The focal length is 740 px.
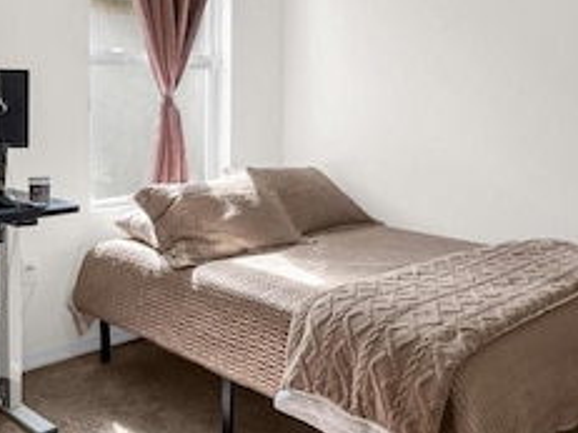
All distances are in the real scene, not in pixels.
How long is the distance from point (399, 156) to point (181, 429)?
5.94 ft

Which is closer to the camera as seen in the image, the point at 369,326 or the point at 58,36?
the point at 369,326

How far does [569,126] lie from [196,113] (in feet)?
6.40

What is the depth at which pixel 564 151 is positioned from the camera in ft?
11.0

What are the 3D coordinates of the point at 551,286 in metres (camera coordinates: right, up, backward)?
(0.88, -0.22, -2.62)

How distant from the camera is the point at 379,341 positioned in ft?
7.43

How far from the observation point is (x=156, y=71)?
371 centimetres

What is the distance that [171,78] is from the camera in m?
3.72

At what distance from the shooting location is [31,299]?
3455mm

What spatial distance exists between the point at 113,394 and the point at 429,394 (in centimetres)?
162

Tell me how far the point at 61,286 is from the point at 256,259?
1031 mm

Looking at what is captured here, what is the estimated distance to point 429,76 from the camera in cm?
377

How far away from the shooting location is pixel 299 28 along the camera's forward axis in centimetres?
433

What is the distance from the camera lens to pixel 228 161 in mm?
4239

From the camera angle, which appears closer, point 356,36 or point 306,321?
point 306,321

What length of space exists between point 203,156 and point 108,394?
4.92ft

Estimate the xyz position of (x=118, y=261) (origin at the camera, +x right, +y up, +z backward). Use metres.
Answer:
(-0.76, -0.19, -3.30)

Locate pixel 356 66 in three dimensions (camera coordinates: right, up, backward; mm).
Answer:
(371, 844, -4073)

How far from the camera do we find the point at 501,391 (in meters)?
2.21

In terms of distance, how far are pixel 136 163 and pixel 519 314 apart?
7.27 ft

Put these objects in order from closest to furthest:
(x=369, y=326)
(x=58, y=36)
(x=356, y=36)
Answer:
(x=369, y=326) < (x=58, y=36) < (x=356, y=36)

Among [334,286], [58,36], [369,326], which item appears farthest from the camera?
[58,36]
